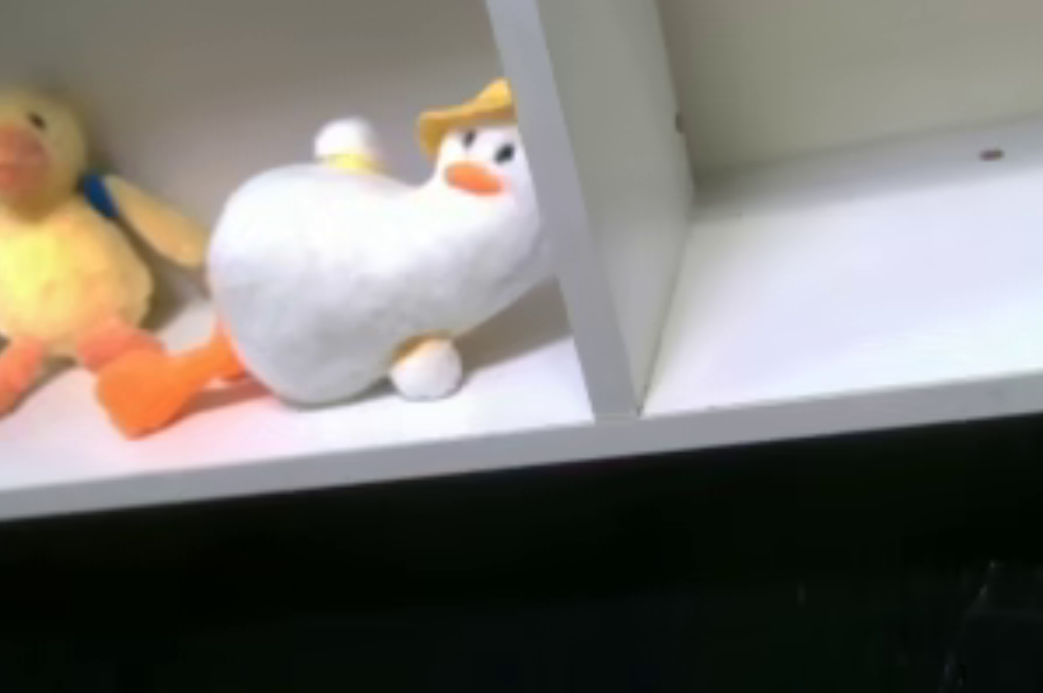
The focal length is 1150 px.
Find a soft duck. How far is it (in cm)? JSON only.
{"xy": [365, 264], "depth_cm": 34.2}
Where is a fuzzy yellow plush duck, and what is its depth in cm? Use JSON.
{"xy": [54, 257], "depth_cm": 45.4}
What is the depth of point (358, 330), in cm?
35.3
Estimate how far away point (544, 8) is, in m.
0.279
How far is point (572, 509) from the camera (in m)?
0.448
